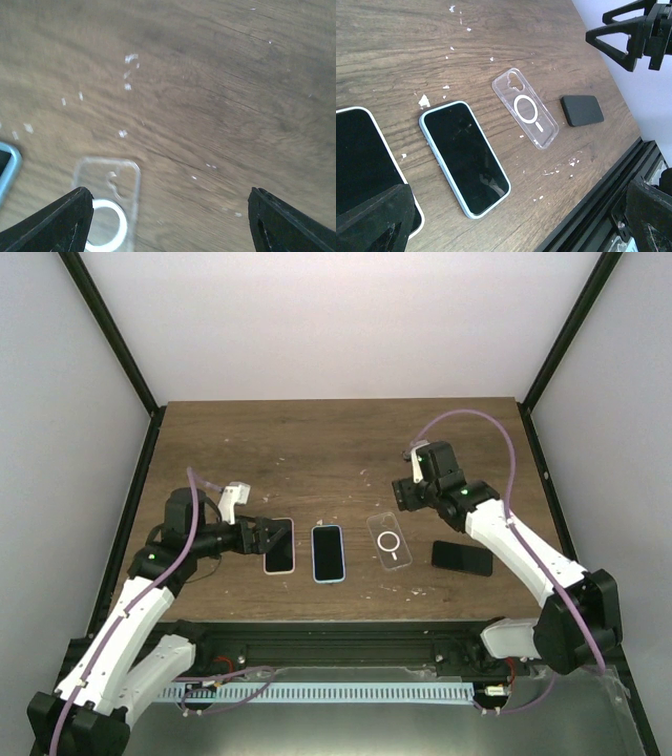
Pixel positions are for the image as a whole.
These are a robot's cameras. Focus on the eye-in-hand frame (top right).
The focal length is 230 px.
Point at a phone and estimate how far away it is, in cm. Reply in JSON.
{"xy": [464, 157], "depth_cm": 30.4}
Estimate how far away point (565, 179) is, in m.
0.424
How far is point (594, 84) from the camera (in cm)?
63.5
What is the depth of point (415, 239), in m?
0.244
